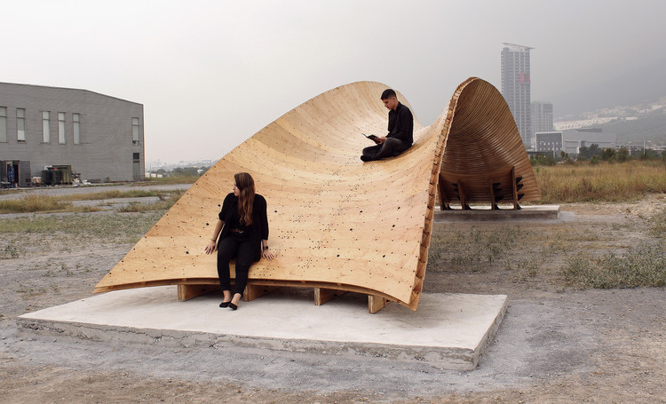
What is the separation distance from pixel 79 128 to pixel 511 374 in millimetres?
42120

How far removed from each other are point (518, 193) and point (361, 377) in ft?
33.4

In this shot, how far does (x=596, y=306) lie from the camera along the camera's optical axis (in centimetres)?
544

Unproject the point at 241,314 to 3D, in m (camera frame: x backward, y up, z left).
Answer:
(-4.92, -0.91, 0.75)

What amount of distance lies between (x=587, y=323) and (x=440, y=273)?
289 centimetres

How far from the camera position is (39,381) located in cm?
378

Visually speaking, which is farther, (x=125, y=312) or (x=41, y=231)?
(x=41, y=231)

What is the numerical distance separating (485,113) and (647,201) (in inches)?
310

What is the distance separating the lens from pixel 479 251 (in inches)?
365

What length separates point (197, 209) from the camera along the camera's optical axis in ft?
20.4

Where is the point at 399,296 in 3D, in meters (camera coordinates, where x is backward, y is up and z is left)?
(-4.49, -0.70, -0.49)

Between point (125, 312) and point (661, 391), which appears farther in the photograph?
point (125, 312)

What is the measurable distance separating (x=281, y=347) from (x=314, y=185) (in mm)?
2645

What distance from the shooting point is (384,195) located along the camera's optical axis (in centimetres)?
581

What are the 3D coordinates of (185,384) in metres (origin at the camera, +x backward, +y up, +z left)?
(-3.67, -1.10, 0.89)

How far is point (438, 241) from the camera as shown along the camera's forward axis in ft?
35.4

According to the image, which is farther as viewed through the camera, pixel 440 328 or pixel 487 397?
pixel 440 328

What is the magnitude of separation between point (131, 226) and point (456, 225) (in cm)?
727

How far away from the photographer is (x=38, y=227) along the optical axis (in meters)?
13.8

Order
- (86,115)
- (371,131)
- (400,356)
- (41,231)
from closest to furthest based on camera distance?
(400,356), (371,131), (41,231), (86,115)

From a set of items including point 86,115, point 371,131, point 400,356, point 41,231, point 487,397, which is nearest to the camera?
point 487,397

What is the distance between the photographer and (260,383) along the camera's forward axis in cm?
364

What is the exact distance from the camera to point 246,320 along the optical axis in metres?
4.72
